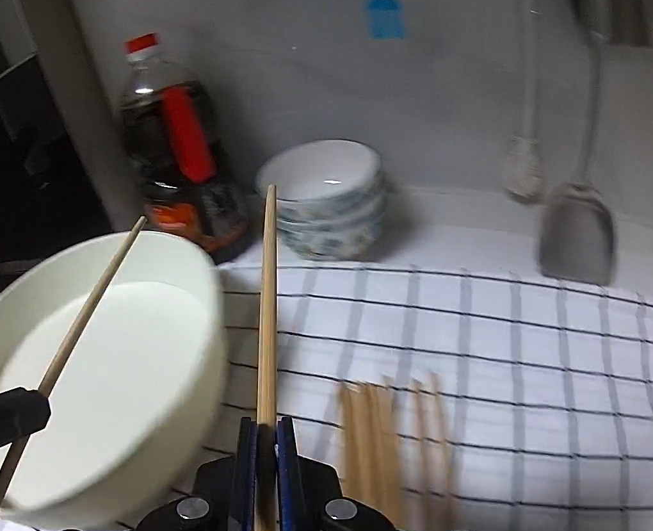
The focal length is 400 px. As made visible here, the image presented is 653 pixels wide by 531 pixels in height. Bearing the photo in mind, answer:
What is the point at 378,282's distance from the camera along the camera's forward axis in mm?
351

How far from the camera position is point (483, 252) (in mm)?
411

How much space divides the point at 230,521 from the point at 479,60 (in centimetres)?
41.3

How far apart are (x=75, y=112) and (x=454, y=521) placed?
1.730 feet

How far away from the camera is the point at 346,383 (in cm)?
29.1

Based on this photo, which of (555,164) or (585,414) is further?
(555,164)

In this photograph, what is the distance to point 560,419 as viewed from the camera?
24.4 cm

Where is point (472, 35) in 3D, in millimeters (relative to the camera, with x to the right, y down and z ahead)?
(148, -229, 320)

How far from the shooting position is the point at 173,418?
0.195 meters

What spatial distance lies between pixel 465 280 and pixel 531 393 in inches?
4.53

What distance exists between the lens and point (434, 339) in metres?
0.314

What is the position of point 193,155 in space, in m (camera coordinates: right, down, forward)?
(-0.120, -0.108, 0.349)

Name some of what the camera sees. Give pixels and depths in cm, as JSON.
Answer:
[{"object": "dark bottle", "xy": [177, 160], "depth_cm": 36.4}]

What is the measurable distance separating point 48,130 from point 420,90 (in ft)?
1.345

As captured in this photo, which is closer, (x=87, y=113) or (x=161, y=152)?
(x=161, y=152)

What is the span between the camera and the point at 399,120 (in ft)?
1.302

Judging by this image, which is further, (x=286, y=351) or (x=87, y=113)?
(x=87, y=113)

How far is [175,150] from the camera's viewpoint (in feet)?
1.163
